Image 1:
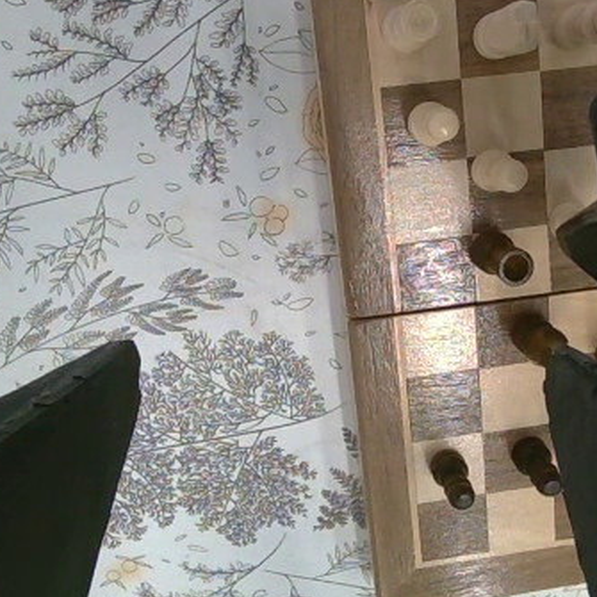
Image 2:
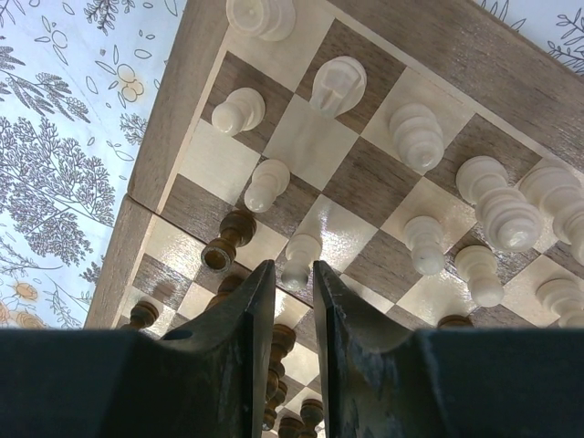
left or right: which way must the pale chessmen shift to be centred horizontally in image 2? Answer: Left
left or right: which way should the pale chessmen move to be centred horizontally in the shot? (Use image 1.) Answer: Left
